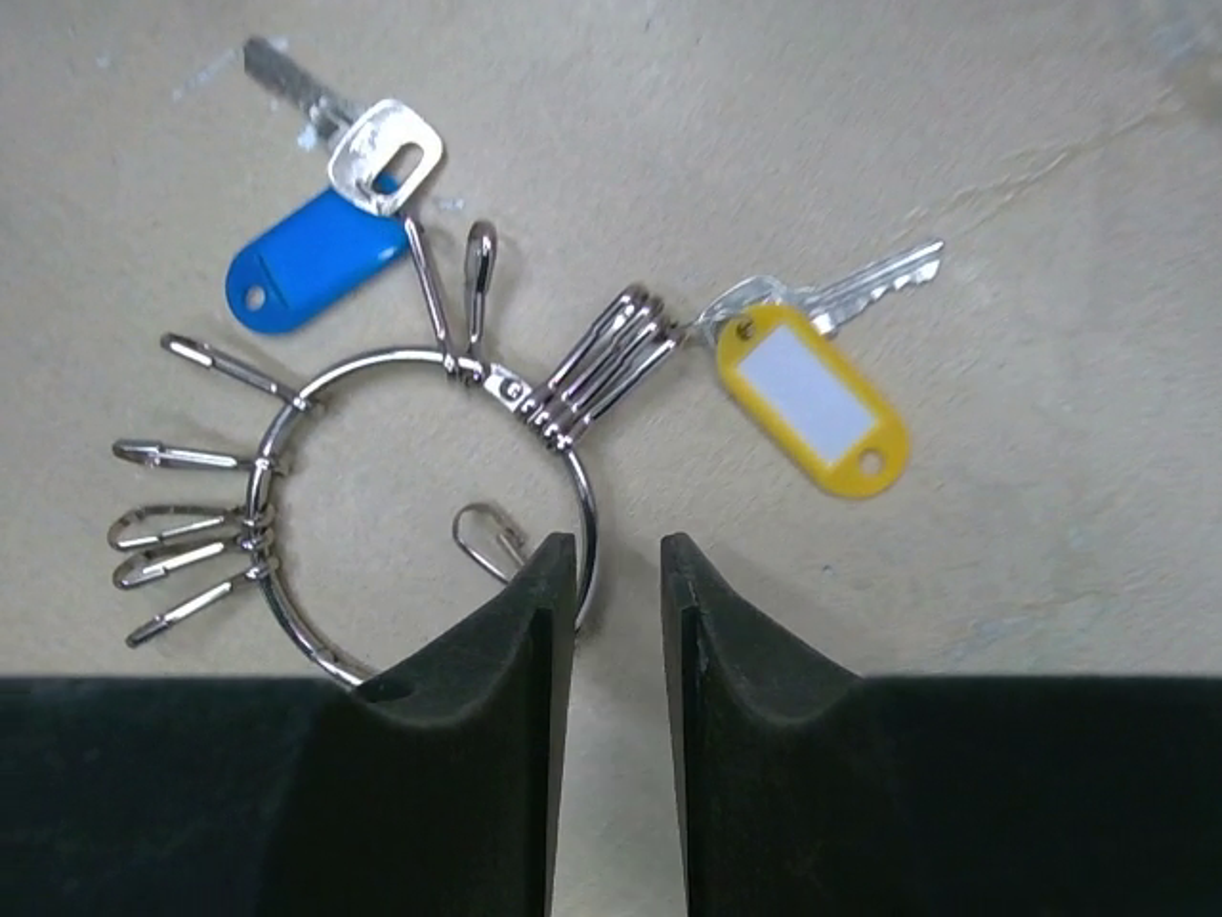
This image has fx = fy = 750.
Edge to edge, the blue tag at (329, 247) spans 2 cm.
Side to side, the width of the yellow tag at (791, 381) is about 2 cm.
The blue tag at (329, 247) lies at roughly 17 cm from the camera.
